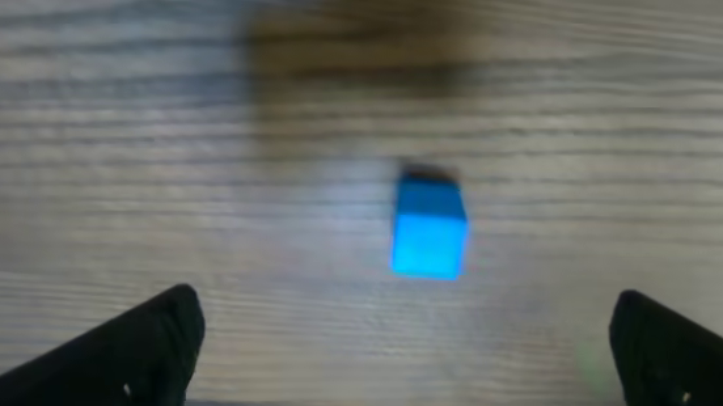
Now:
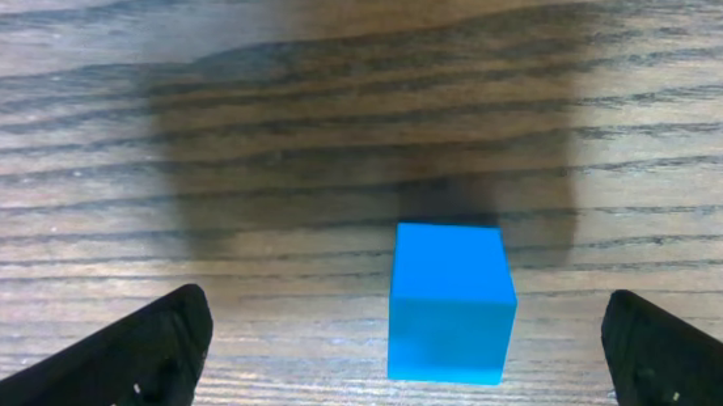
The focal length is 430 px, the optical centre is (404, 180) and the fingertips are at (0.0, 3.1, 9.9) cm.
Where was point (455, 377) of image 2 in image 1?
[431, 271]
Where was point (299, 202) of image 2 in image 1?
[337, 165]
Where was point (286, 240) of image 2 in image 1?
[326, 190]
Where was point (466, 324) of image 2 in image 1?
[441, 236]
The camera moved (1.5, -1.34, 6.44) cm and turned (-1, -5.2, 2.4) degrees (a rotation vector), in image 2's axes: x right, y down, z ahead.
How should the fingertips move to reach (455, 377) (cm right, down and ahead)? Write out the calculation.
In image 1: (431, 271)
Lens distortion: small
Corrected for the turn = (431, 271) rotated by (1, 5.2, -2.4) degrees = (474, 262)
Shift in y = 262 - 377 = -115 px
Pixels from centre = 262 - 180 = 82 px
Depth = (focal length · move down - pixels from centre · move ahead) / shift = (430 · (-1.34) - 82 · 6.44) / (-115) = (-576.2 - 528.08) / (-115) = -1104.28 / (-115) = 9.6 cm
Right of the camera = (x - centre x) · depth / focal length = (455 - 404) · 9.6 / 430 = 1.1 cm
Down from the camera = (y - centre y) · depth / focal length = (377 - 180) · 9.6 / 430 = 4.4 cm
Offset = (right, down, depth) - fingertips = (1.1, 4.4, 9.6) - (0.0, 3.1, 9.9) = (1.1, 1.3, -0.3) cm
Is that point where the fingertips would close? maybe
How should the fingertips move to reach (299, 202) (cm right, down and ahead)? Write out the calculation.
In image 1: (337, 165)
Lens distortion: small
Corrected for the turn = (337, 165) rotated by (1, 5.2, -2.4) degrees = (376, 160)
Shift in x = 376 - 299 = 77 px
Pixels from centre = 376 - 404 = -28 px
Depth = (focal length · move right - pixels from centre · move ahead) / shift = (430 · 1.5 - (-28) · 6.44) / 77 = (645 - (-180.32)) / 77 = 825.32 / 77 = 10.7 cm
Right of the camera = (x - centre x) · depth / focal length = (299 - 404) · 10.7 / 430 = -2.6 cm
Down from the camera = (y - centre y) · depth / focal length = (202 - 180) · 10.7 / 430 = 0.5 cm
Offset = (right, down, depth) - fingertips = (-2.6, 0.5, 10.7) - (0.0, 3.1, 9.9) = (-2.6, -2.6, 0.8) cm
Is that point where the fingertips would close? no
